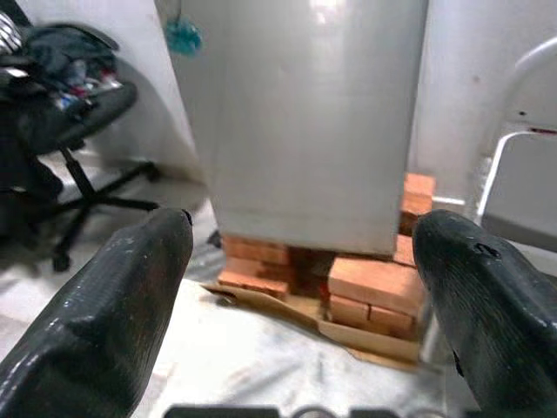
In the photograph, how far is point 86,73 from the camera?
1.126 meters

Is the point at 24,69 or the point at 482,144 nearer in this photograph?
the point at 482,144

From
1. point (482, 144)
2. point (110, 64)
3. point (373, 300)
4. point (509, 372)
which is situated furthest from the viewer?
point (110, 64)

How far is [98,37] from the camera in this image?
1.193 meters

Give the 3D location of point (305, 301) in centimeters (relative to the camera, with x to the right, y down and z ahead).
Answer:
(7.0, 25.1, 96.6)

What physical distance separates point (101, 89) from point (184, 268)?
49.10 inches

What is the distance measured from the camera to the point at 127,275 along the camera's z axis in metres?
0.066

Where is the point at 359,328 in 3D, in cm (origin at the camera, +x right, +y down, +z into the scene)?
(19.2, 29.0, 86.1)

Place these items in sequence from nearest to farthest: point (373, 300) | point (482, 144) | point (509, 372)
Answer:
point (509, 372), point (482, 144), point (373, 300)

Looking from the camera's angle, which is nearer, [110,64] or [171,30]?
[171,30]

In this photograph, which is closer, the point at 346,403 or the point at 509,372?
the point at 509,372

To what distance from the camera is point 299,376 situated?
827mm

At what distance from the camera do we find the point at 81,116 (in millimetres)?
1045

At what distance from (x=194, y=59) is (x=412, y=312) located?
68.9cm

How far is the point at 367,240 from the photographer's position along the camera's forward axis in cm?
82.6

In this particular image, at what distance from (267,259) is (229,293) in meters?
0.142

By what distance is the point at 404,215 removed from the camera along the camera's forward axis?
2.963ft

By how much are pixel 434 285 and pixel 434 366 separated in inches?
33.68

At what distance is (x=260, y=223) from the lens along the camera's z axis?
881 mm

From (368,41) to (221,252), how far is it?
796mm

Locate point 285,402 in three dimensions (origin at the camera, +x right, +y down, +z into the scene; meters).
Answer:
(0.011, 0.430, 0.788)

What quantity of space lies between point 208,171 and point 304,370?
1.705 ft

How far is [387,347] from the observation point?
826mm
